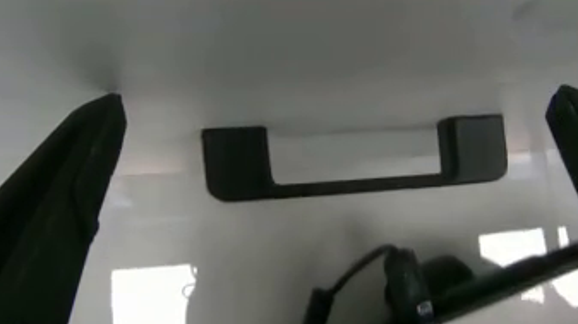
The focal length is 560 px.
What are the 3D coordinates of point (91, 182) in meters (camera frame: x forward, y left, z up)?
(0.109, 0.038, -0.004)

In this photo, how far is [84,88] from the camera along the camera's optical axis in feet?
0.406

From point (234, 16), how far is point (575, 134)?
75 mm

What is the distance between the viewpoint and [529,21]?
10.2cm

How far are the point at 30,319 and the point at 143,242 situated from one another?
0.504 ft

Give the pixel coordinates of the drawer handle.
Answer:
[355,187]

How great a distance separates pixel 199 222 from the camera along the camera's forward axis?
0.790ft

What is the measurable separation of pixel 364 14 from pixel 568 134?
5.7cm

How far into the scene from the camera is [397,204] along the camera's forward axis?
260mm

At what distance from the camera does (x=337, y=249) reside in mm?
258

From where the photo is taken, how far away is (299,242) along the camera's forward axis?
259 mm

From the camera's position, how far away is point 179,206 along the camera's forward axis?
23.9 cm

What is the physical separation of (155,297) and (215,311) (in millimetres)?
26

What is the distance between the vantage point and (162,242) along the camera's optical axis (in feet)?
0.779

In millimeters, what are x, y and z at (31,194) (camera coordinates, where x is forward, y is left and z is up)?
(97, 44, -6)
